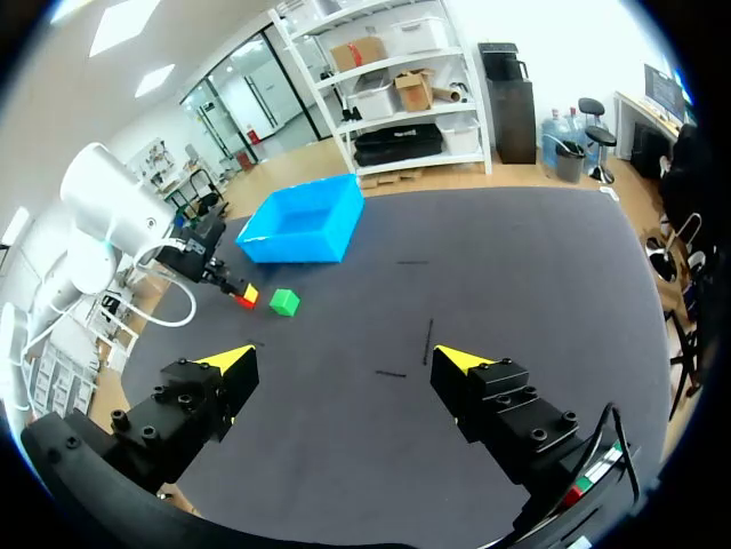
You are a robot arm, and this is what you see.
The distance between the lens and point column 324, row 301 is 0.360 m.
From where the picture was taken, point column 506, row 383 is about 0.063 m away.
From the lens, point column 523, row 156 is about 1.381 m away.
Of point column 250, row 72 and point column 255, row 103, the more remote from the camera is point column 255, row 103.
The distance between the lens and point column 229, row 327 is 0.402 m.
